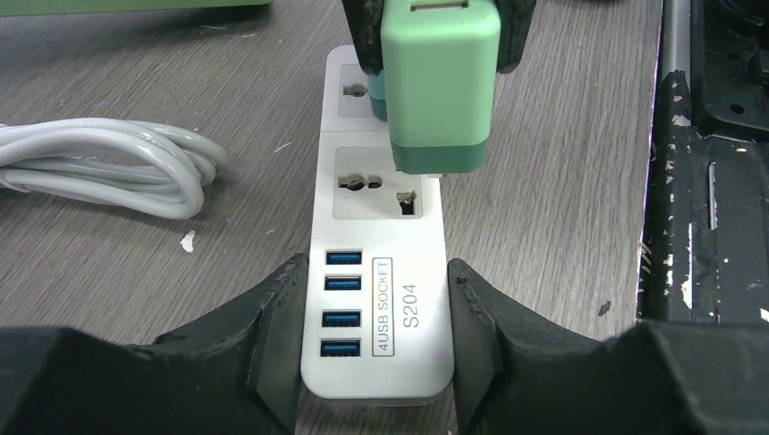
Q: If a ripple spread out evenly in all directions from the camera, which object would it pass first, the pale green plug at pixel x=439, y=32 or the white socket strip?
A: The pale green plug
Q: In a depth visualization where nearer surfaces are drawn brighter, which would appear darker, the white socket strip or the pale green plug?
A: The white socket strip
